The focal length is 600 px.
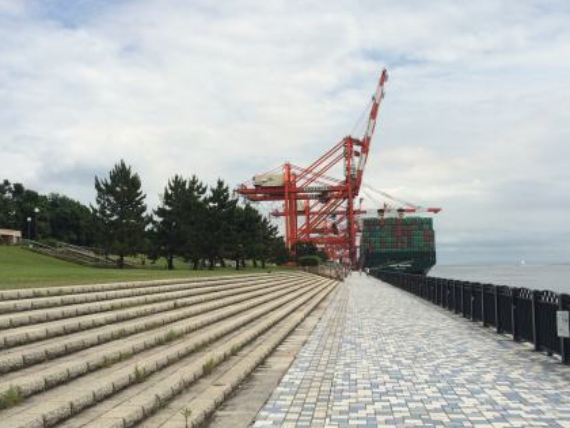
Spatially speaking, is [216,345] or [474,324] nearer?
[216,345]

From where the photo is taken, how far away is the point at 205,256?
154 feet

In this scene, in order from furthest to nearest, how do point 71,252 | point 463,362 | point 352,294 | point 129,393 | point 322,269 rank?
point 322,269 → point 71,252 → point 352,294 → point 463,362 → point 129,393

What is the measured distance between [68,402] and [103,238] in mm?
43048

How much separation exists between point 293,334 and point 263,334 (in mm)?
1278

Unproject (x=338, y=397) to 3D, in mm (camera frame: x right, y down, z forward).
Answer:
(695, 2384, 7733)

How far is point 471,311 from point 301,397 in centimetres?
1147

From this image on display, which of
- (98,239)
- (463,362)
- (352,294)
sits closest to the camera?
(463,362)

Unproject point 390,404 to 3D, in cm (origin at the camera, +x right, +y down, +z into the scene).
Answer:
(129, 233, 730)

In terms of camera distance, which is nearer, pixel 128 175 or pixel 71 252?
pixel 128 175

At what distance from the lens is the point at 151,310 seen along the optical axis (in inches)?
476

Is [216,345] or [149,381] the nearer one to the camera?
[149,381]

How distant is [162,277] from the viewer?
20245 mm

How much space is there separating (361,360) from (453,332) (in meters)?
5.23

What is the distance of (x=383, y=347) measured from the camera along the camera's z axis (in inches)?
486

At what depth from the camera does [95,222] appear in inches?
1859

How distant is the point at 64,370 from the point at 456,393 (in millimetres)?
4920

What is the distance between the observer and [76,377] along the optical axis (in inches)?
265

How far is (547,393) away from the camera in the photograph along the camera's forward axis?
781cm

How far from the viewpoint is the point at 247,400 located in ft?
24.7

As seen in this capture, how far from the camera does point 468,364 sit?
1010 centimetres

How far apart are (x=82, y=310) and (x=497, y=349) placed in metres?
7.90

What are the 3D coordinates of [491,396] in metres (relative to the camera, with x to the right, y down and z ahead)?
(2.66, 2.34, 7.68)
